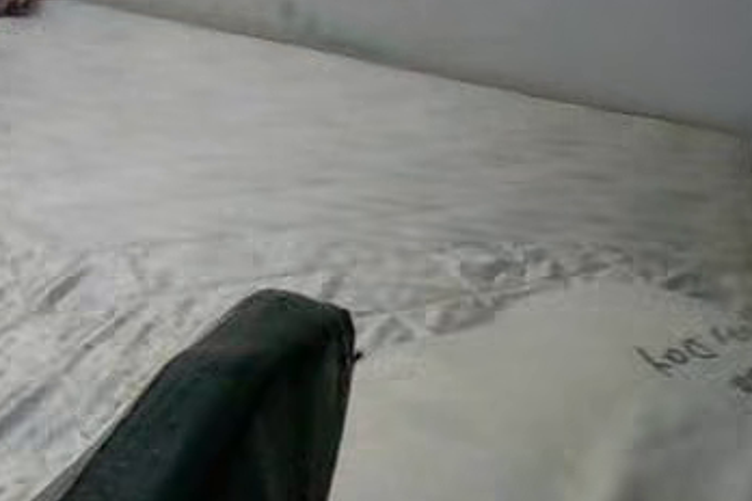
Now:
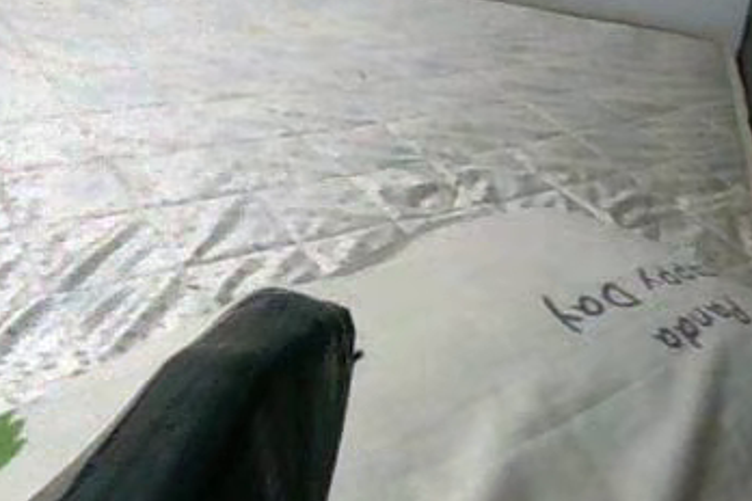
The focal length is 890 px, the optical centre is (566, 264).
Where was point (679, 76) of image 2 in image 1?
[716, 168]
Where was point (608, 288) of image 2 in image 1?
[689, 342]
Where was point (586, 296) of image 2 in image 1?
[672, 349]
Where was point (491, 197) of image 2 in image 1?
[556, 273]
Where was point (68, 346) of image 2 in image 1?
hidden
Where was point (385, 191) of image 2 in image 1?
[463, 267]
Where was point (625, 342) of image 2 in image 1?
[709, 385]
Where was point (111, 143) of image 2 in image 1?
[222, 223]
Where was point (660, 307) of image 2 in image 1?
[734, 359]
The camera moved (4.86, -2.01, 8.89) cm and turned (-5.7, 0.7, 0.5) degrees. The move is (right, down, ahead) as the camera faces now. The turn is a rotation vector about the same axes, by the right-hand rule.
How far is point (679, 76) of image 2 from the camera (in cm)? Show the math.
Match in image 1: (716, 168)
Lens distortion: small
Corrected for the turn = (716, 168) rotated by (5.7, -0.7, -0.5) degrees = (706, 76)
Shift in x = 706 - 679 = 27 px
Pixels from centre = 706 - 566 = 140 px
Depth = (focal length * move right - pixels from centre * move ahead) / shift = (890 * 4.86 - 140 * 8.89) / 27 = (4325.4 - 1244.6) / 27 = 3080.8 / 27 = 114.1 cm
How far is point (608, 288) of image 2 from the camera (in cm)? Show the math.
Match in image 1: (689, 342)
Lens distortion: small
Corrected for the turn = (689, 342) rotated by (5.7, -0.7, -0.5) degrees = (678, 252)
Shift in x = 678 - 608 = 70 px
Pixels from centre = 678 - 566 = 112 px
Depth = (focal length * move right - pixels from centre * move ahead) / shift = (890 * 4.86 - 112 * 8.89) / 70 = (4325.4 - 995.68) / 70 = 3329.72 / 70 = 47.6 cm
